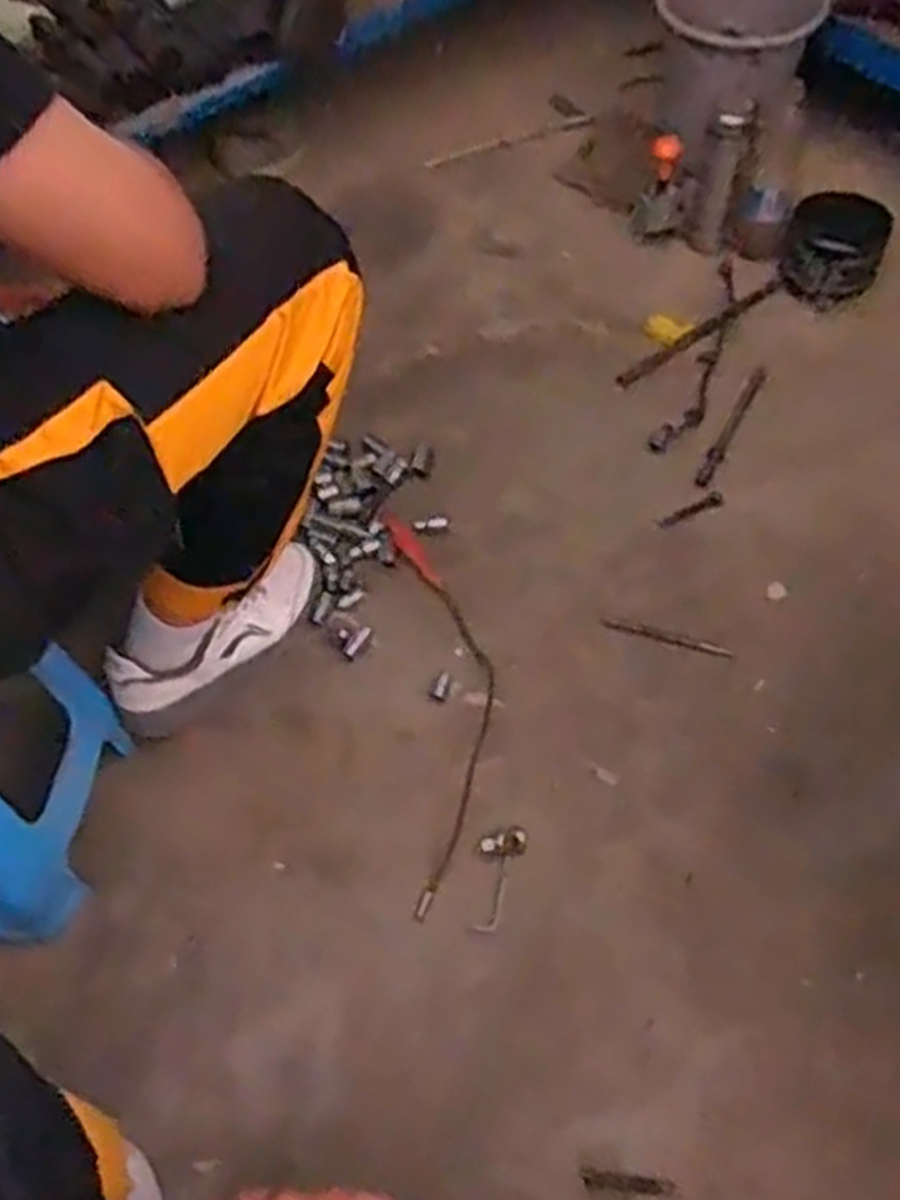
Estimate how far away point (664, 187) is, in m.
1.399
